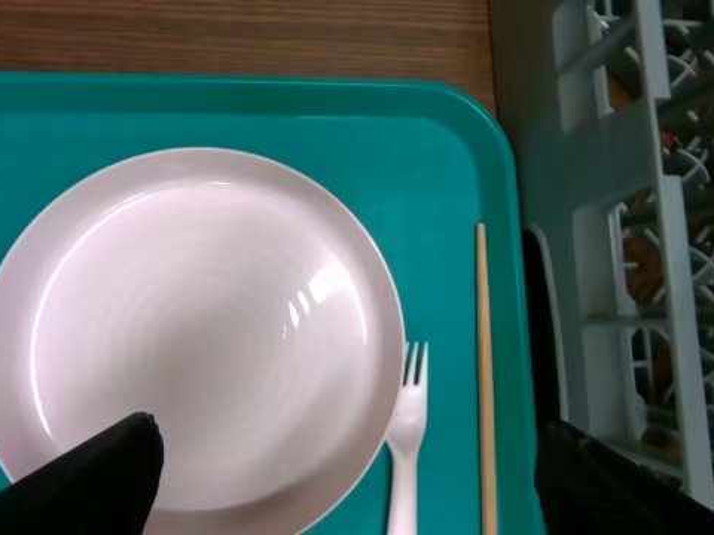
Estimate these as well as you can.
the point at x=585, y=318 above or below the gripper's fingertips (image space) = above
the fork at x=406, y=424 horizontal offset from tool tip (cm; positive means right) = 2.8
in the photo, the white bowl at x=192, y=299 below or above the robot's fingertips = above
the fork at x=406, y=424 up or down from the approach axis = down
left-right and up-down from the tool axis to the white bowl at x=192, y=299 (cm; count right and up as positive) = (-7.6, -4.3)
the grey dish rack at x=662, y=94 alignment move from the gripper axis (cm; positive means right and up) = (11.4, 5.3)
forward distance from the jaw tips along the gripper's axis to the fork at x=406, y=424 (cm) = 11.1
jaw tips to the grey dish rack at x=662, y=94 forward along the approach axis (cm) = 11.5
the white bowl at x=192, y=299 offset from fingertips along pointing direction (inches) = 5.2
